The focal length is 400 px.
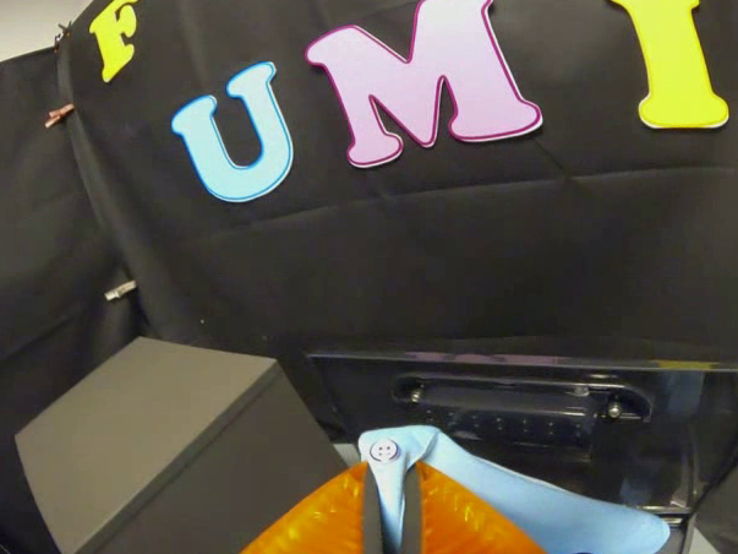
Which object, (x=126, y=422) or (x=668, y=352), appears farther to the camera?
(x=668, y=352)

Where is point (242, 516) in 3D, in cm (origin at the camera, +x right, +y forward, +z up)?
(-12.9, 30.0, -26.4)

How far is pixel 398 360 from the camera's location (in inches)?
12.80

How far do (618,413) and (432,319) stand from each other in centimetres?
60.6

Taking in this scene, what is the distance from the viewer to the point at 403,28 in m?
0.546

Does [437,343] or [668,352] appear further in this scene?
[437,343]

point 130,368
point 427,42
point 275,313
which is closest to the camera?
point 130,368

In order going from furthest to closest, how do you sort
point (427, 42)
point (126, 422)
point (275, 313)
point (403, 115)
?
point (275, 313)
point (403, 115)
point (427, 42)
point (126, 422)

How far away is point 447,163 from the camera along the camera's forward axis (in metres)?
0.649

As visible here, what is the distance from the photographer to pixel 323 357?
14.41 inches

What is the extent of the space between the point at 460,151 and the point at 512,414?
0.514 meters

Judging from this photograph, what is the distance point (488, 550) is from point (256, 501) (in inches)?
13.29

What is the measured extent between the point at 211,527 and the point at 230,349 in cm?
101.6

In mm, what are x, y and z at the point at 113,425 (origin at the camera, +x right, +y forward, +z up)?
(-285, 333, -180)

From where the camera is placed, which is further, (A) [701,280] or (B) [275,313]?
(B) [275,313]

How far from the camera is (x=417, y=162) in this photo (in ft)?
2.207

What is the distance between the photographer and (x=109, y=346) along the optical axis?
3.671ft

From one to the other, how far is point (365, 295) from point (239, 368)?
0.512 metres

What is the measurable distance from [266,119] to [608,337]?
2.846 feet

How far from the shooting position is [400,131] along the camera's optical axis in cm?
65.6

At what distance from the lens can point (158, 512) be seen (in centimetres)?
23.4

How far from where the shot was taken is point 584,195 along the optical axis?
56.4 cm

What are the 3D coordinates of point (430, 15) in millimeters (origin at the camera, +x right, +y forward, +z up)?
(90, 513, 508)
